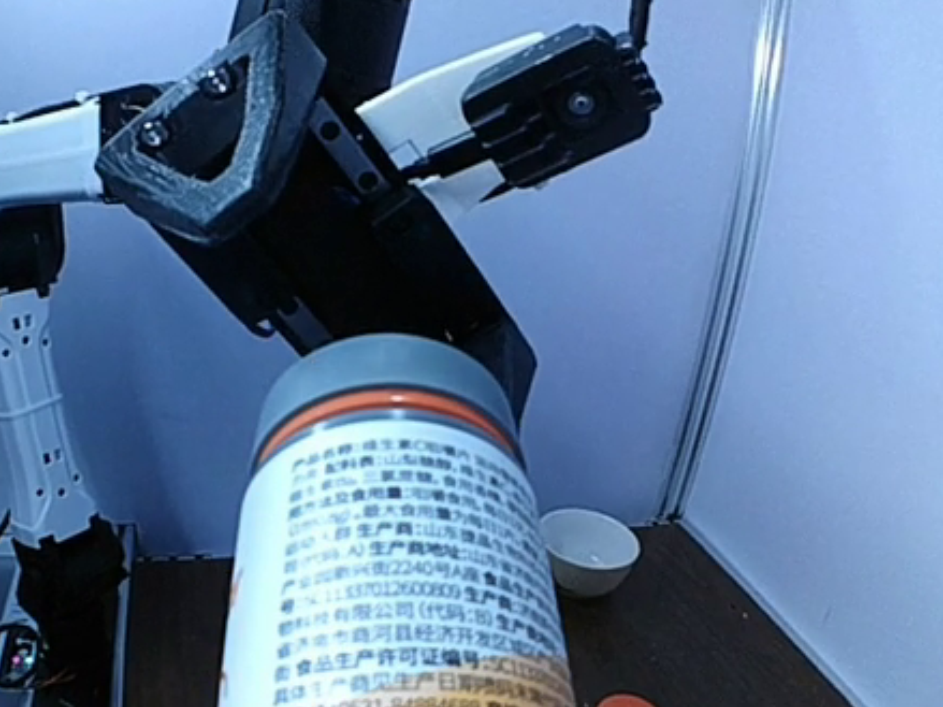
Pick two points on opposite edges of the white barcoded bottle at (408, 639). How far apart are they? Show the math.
Real size ~ 4.5 cm
Endpoints: (226, 639), (561, 639)
Apparent size = 561 - 226 = 335 px
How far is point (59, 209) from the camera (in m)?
0.493
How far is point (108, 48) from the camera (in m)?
0.582
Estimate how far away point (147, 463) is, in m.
0.779
